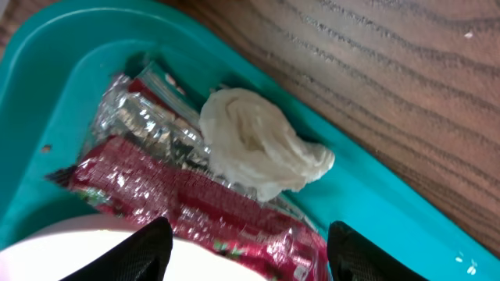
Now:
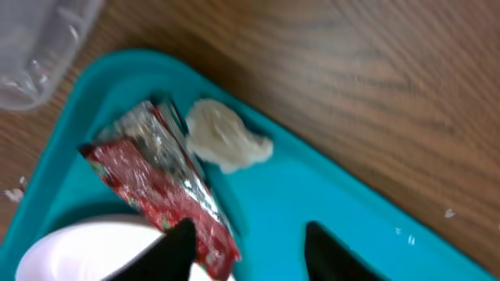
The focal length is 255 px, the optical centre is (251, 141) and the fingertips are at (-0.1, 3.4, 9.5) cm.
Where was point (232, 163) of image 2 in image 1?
[279, 185]
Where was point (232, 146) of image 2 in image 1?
[280, 162]
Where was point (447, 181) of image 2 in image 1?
out of view
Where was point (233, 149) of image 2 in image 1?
[282, 166]
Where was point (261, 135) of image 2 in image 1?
[317, 144]
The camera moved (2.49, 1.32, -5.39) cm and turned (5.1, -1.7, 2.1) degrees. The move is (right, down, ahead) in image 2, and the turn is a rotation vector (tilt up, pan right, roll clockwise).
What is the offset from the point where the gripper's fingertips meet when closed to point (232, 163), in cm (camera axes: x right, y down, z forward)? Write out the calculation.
In image 1: (279, 185)
Lens distortion: small
Corrected for the turn = (279, 185) rotated by (-5.1, 1.7, -2.1) degrees = (289, 208)
Shift in x = 289 - 232 = 57 px
Pixels from centre = 289 - 251 = 38 px
Depth = (focal length × move right - pixels from centre × move ahead) / shift = (255 × 2.49 - 38 × (-5.39)) / 57 = (634.95 - (-204.82)) / 57 = 839.77 / 57 = 14.7 cm
Right of the camera = (x - centre x) × depth / focal length = (232 - 251) × 14.7 / 255 = -1.1 cm
Down from the camera = (y - centre y) × depth / focal length = (163 - 141) × 14.7 / 255 = 1.3 cm
From the fingertips = (right, down, depth) - fingertips = (-1.1, 1.3, 14.7) - (-0.1, 3.4, 9.5) = (-1.0, -2.1, 5.2) cm
Would the fingertips close on that exact spot? no
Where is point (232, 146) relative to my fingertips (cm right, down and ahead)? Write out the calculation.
In image 1: (280, 162)
Lens distortion: small
Corrected for the turn = (280, 162) rotated by (-5.1, 1.7, -2.1) degrees = (289, 184)
Shift in x = 289 - 232 = 57 px
Pixels from centre = 289 - 251 = 38 px
Depth = (focal length × move right - pixels from centre × move ahead) / shift = (255 × 2.49 - 38 × (-5.39)) / 57 = (634.95 - (-204.82)) / 57 = 839.77 / 57 = 14.7 cm
Right of the camera = (x - centre x) × depth / focal length = (232 - 251) × 14.7 / 255 = -1.1 cm
Down from the camera = (y - centre y) × depth / focal length = (146 - 141) × 14.7 / 255 = 0.3 cm
From the fingertips = (right, down, depth) - fingertips = (-1.1, 0.3, 14.7) - (-0.1, 3.4, 9.5) = (-1.0, -3.1, 5.2) cm
Would the fingertips close on that exact spot? no
